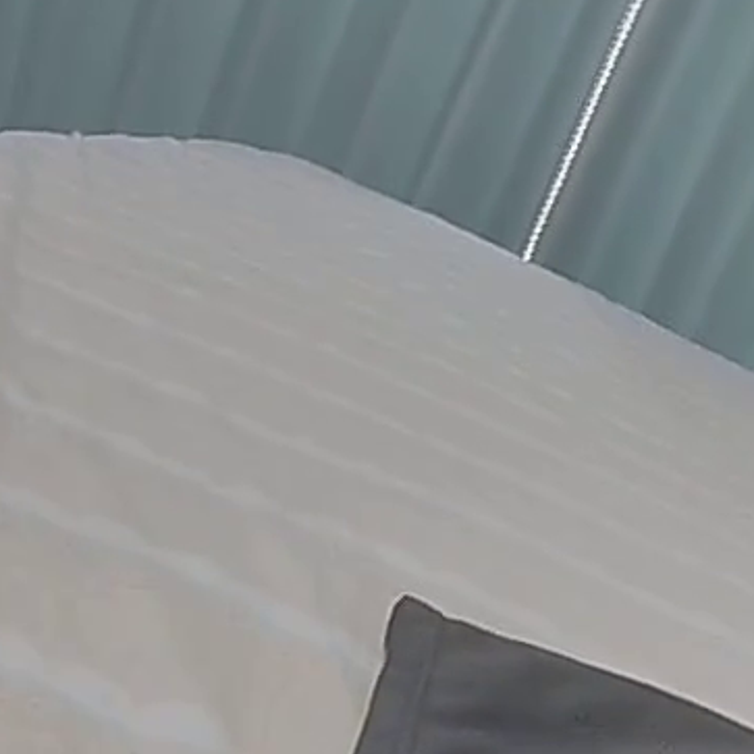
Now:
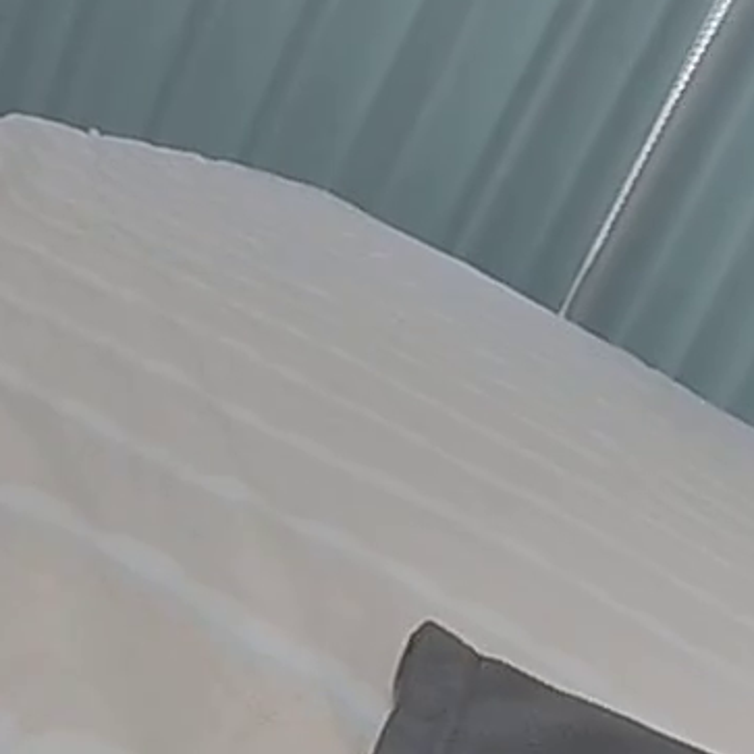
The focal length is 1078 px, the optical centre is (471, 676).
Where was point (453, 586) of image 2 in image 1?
[428, 559]
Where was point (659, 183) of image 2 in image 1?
[615, 120]
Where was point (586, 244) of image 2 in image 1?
[547, 183]
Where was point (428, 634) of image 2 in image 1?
[407, 605]
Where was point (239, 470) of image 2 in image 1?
[253, 479]
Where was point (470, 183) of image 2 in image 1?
[433, 131]
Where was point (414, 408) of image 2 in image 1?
[389, 393]
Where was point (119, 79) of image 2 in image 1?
[85, 54]
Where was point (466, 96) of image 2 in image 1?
[423, 47]
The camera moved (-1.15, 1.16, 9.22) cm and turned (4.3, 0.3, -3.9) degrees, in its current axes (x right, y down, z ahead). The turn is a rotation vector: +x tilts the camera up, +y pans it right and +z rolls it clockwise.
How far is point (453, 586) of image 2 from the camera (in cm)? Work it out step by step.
In image 1: (428, 559)
Lens distortion: small
With the camera's turn undone = (428, 559) rotated by (-4.3, -0.3, 3.9) degrees = (428, 637)
Shift in y = 637 - 586 = 51 px
Pixels from centre = 637 - 676 = -39 px
Depth = (focal length * move down - pixels from centre * move ahead) / shift = (1078 * 1.16 - (-39) * 9.22) / 51 = (1250.48 - (-359.58)) / 51 = 1610.06 / 51 = 31.6 cm
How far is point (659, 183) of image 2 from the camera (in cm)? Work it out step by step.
In image 1: (615, 120)
Lens distortion: too large to triangulate
Depth: about 148.8 cm
